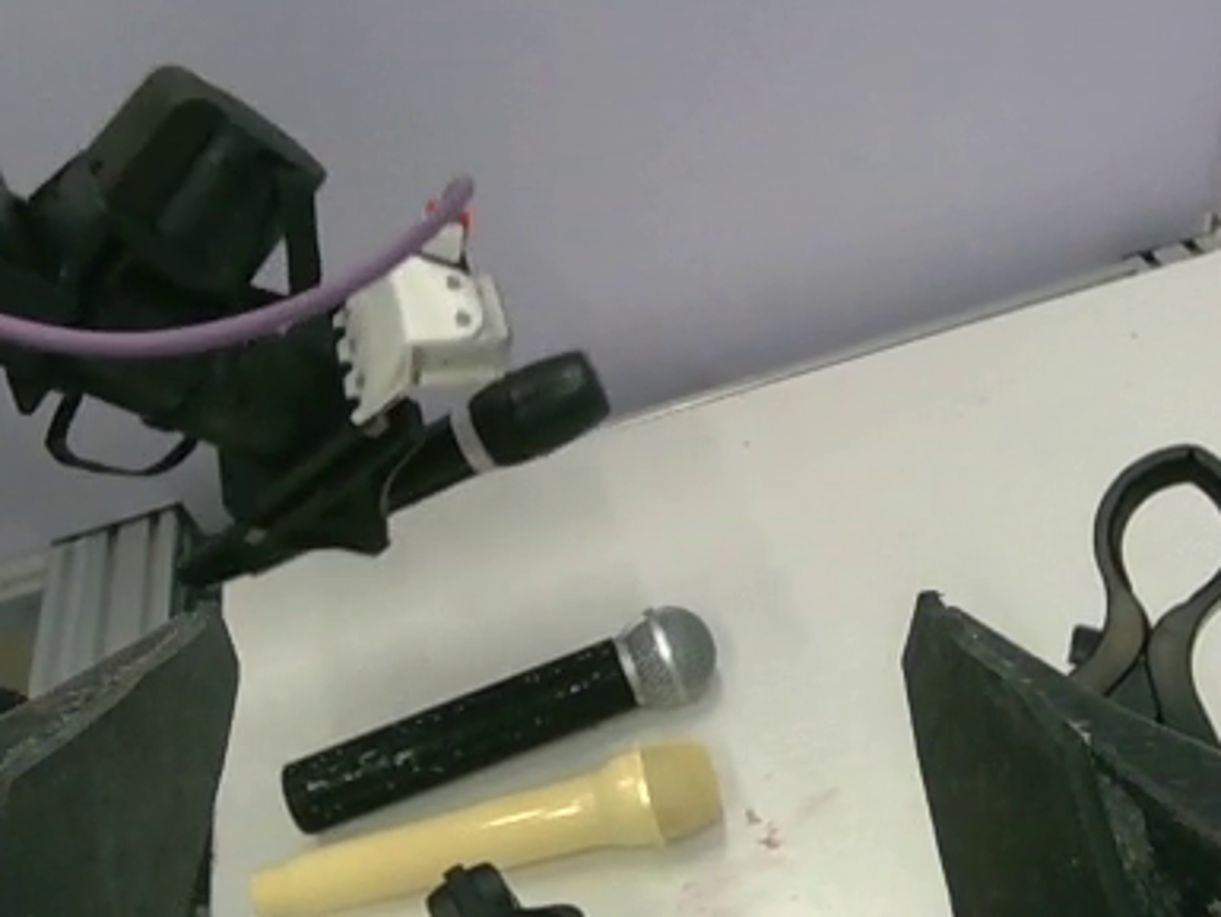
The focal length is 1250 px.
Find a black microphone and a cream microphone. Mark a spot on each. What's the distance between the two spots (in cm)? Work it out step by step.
Black microphone: at (658, 664), depth ≈ 63.0 cm
Cream microphone: at (651, 798), depth ≈ 57.5 cm
Difference in the image plane ≈ 5.3 cm
Depth difference = 63.0 − 57.5 = 5.5 cm
Total distance = √(difference in the image plane² + depth difference²) = √(5.3² + 5.5²) = 7.6 cm
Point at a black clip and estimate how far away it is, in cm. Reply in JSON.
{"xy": [1130, 658], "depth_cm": 36.6}
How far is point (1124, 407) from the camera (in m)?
0.739
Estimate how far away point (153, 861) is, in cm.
12.2
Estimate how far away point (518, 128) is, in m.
0.723
